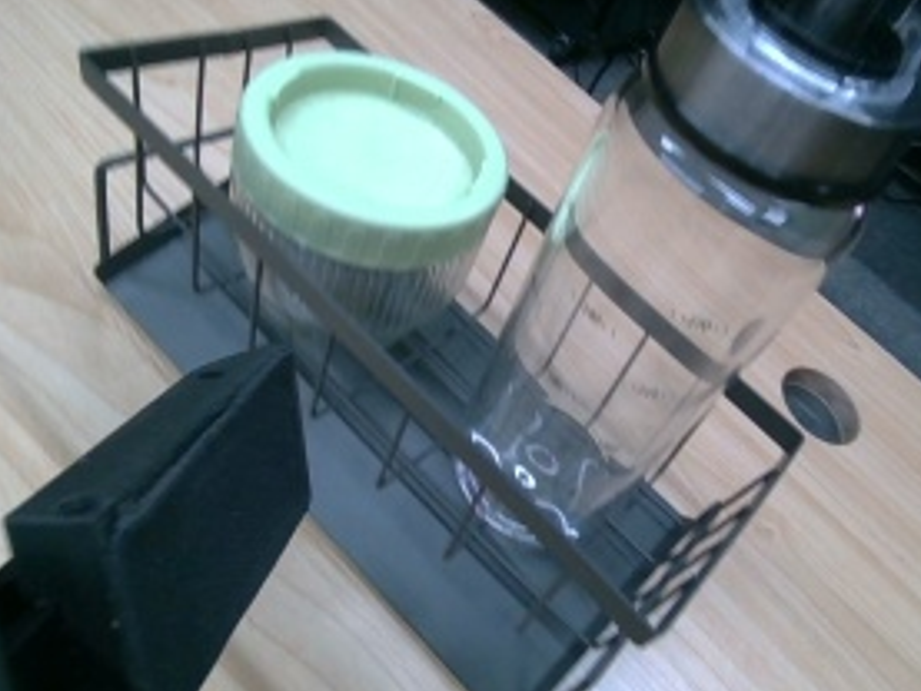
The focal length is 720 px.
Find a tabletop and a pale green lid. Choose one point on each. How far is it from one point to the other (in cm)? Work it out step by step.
Tabletop: at (826, 410), depth ~ 39.2 cm
Pale green lid: at (364, 171), depth ~ 20.9 cm
Difference in the image plane ~ 22.2 cm
Depth difference = 39.2 - 20.9 = 18.3 cm
Straight-line distance = sqrt(difference in the image plane**2 + depth difference**2) = sqrt(22.2**2 + 18.3**2) = 28.8 cm
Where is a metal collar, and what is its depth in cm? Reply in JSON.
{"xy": [766, 104], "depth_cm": 11.5}
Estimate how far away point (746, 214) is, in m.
0.12
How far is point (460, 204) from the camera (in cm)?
20.5
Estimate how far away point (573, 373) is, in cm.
16.4
